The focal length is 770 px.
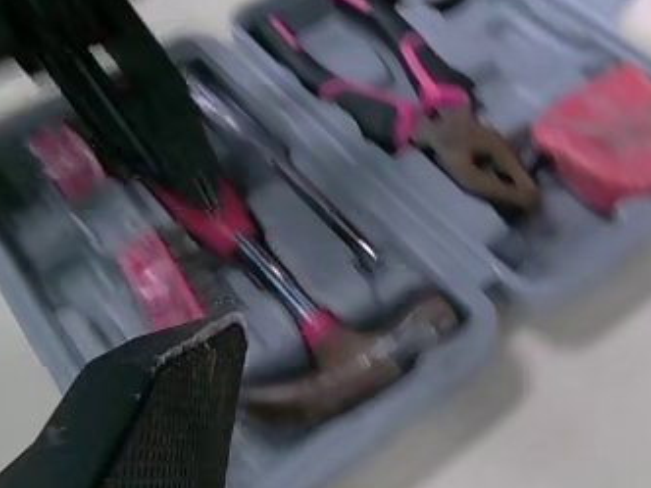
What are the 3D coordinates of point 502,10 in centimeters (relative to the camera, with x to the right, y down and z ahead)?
(7.9, -10.5, 34.0)

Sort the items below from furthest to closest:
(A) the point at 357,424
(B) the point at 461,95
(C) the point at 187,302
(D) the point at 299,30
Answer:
(D) the point at 299,30 → (B) the point at 461,95 → (C) the point at 187,302 → (A) the point at 357,424

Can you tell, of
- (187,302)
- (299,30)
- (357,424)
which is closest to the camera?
(357,424)

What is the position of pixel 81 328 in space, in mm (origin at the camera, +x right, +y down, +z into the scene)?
(-78, 28, 260)

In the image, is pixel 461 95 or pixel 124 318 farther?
pixel 461 95

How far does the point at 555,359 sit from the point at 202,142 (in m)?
0.136

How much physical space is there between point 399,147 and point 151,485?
9.07 inches

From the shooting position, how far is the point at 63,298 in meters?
0.274

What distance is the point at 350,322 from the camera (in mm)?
247

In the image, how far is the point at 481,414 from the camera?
0.233 metres

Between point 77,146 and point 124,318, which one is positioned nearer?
point 124,318

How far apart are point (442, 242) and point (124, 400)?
0.195 meters

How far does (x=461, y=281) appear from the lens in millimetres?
245

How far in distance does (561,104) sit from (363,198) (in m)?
0.086

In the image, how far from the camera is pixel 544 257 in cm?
25.5

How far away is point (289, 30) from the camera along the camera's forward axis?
1.121 feet

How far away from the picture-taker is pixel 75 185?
0.292 m

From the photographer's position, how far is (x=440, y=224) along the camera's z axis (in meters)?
0.261

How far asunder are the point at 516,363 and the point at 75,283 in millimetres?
152

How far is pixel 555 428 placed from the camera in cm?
22.6

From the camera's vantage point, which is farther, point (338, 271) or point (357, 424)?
point (338, 271)

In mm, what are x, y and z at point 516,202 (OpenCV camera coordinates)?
(67, -14, 264)

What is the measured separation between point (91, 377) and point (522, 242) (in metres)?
0.206
